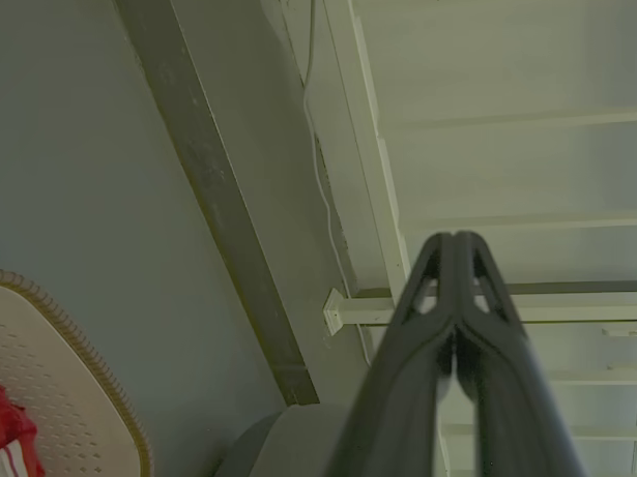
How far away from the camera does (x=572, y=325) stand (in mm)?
1053

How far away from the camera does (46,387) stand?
483mm

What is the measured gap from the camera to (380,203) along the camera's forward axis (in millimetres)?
869

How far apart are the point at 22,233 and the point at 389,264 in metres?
0.566

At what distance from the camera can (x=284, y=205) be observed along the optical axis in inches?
35.83

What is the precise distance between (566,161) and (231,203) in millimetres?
669

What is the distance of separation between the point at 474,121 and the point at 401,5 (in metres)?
0.205

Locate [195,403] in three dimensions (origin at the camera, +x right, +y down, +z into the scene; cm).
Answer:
(-17.4, 23.9, 79.5)

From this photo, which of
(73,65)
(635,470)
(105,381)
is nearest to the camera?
(105,381)

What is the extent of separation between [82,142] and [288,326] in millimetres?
447

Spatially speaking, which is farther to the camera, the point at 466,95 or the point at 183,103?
the point at 466,95

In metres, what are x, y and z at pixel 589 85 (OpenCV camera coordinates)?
(0.515, -0.297, 0.879)

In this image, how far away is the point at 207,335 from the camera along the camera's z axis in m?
0.828

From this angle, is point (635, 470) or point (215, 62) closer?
point (215, 62)

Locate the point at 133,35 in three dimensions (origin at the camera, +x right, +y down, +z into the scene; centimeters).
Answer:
(-23.2, -25.9, 69.3)

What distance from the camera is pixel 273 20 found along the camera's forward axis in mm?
898

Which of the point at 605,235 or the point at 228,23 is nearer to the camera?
the point at 228,23

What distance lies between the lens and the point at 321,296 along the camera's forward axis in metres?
1.049

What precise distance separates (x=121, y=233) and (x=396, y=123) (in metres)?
0.419

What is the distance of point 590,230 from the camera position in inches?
39.05

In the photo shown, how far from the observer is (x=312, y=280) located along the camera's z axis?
1004 millimetres

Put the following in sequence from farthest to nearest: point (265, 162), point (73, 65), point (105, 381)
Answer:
point (265, 162) > point (73, 65) > point (105, 381)

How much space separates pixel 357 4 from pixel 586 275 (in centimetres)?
75.4
